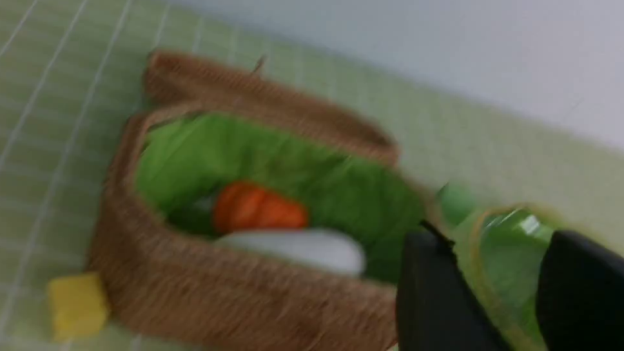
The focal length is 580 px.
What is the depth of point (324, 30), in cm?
80.3
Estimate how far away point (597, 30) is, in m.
0.763
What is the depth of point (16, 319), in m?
0.413
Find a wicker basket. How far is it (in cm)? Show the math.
Location: (182, 77)
Edges: (148, 64), (375, 125)
Size in the image = √((375 − 148)² + (125 − 64)²) = 235 px
Actual size ≈ 25.6 cm
Distance = focal length × actual size / size in the image = 580 × 25.6 / 235 = 63.2 cm
